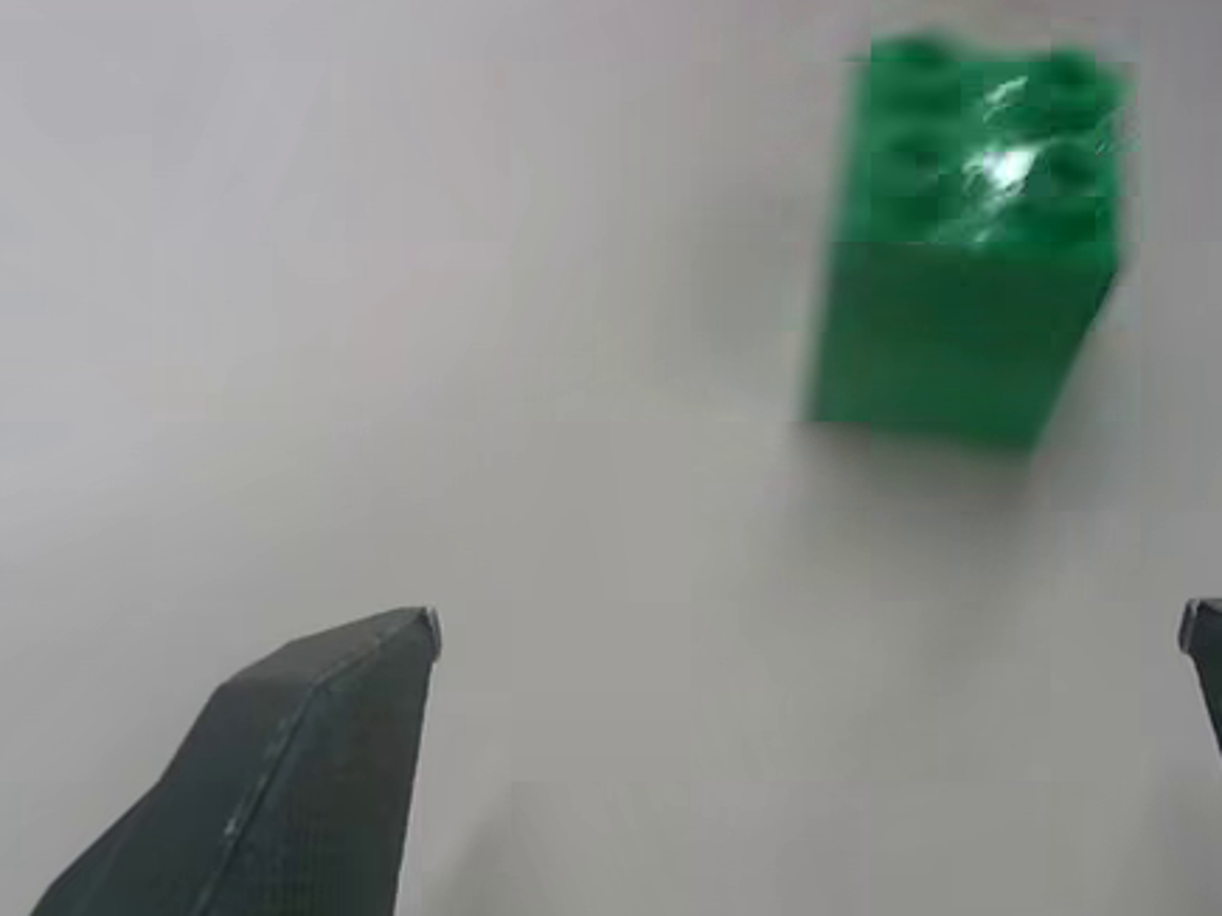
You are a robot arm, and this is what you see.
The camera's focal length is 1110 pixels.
Q: Estimate the camera's range to the green cube. Round it.
A: approximately 5 inches
Q: What's the real length of the green cube, longest dimension? Round it.
A: approximately 2 inches
Q: narrower than 2 inches, the green cube? True or false?
A: true
